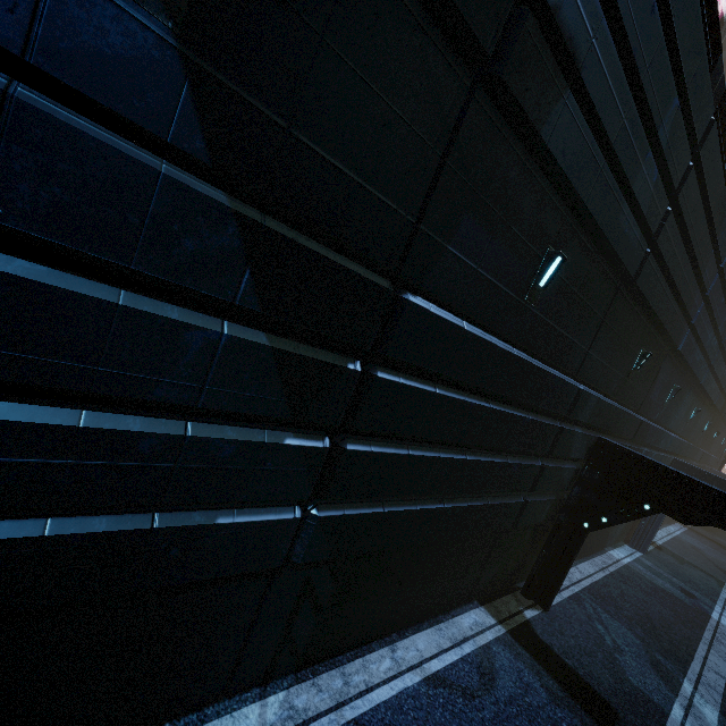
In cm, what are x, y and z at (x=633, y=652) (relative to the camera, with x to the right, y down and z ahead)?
(719, 770, 964)

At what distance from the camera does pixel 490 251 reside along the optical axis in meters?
4.98

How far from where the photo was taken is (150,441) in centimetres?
297

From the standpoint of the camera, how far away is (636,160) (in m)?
6.05

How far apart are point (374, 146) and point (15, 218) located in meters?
2.83

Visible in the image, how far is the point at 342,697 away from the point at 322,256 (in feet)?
21.3

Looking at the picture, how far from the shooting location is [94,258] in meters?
2.39

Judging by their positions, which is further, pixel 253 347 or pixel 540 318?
pixel 540 318

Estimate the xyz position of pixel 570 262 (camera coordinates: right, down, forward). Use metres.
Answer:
(3.60, -1.74, 6.31)

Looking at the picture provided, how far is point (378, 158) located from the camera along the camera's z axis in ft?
11.6

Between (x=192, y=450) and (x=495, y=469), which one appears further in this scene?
(x=495, y=469)

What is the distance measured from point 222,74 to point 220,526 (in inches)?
153

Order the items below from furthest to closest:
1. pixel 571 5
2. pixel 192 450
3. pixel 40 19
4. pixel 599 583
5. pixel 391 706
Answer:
pixel 599 583 → pixel 391 706 → pixel 571 5 → pixel 192 450 → pixel 40 19

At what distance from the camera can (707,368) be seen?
49.7 feet

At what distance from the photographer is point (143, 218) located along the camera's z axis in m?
2.46

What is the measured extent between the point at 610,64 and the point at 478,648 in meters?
10.4

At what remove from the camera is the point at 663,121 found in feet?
20.1

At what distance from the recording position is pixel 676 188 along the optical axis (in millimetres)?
7531

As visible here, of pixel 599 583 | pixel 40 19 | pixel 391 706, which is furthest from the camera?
pixel 599 583

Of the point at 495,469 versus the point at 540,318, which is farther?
the point at 495,469

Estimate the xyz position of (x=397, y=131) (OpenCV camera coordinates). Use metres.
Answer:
(0.34, -2.28, 3.57)

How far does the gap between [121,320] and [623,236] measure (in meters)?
7.96

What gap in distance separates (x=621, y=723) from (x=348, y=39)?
1192 centimetres
